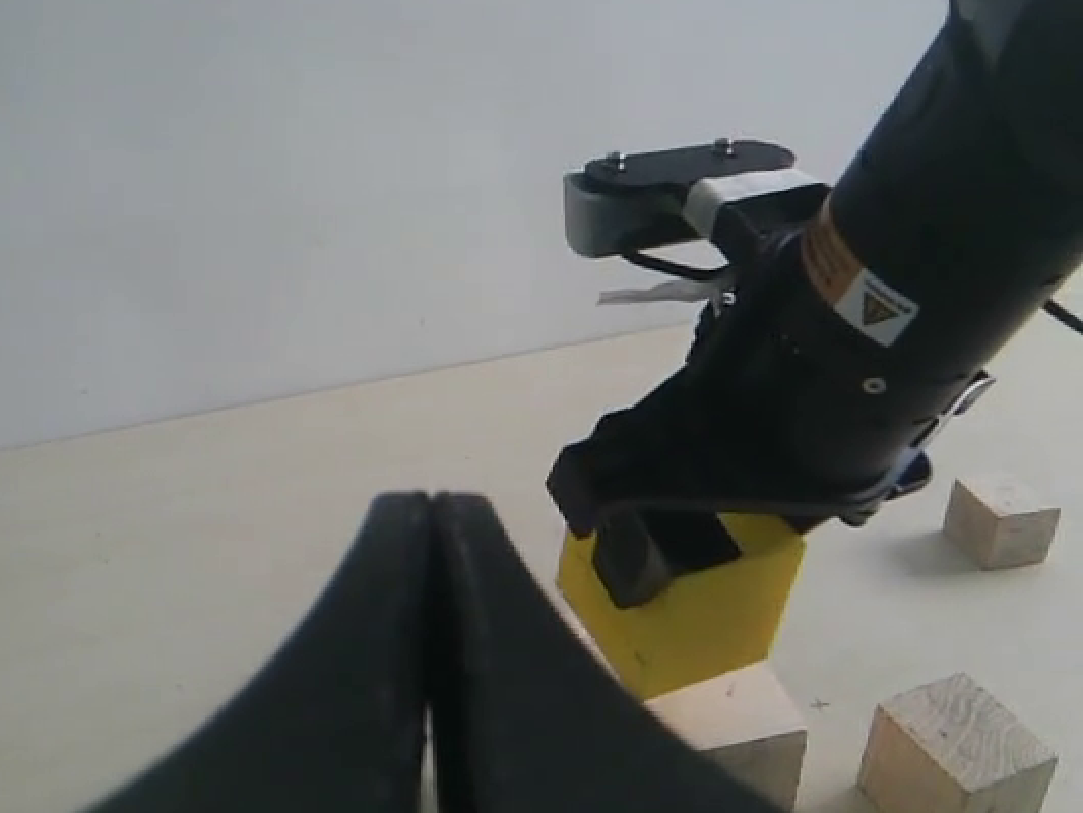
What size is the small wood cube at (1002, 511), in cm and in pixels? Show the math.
Physical size ~ 5.5 cm
Edge pixels: (988, 570), (1011, 477)
Apparent size = sqrt((1011 - 988)**2 + (570 - 477)**2) = 96 px
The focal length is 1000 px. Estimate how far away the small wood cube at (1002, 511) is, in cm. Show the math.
Distance = focal length * physical size / apparent size = 1000 * 5.5 / 96 = 57.3 cm
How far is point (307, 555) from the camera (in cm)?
59.9
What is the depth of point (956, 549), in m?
0.59
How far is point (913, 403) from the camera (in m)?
0.28
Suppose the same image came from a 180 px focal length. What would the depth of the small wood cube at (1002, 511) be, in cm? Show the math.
Distance = focal length * physical size / apparent size = 180 * 5.5 / 96 = 10.3 cm
